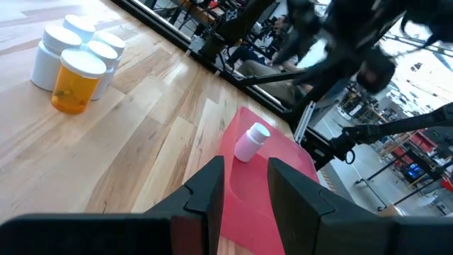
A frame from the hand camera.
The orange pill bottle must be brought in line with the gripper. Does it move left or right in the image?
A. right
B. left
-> A
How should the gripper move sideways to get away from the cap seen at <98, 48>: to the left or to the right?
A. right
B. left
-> A
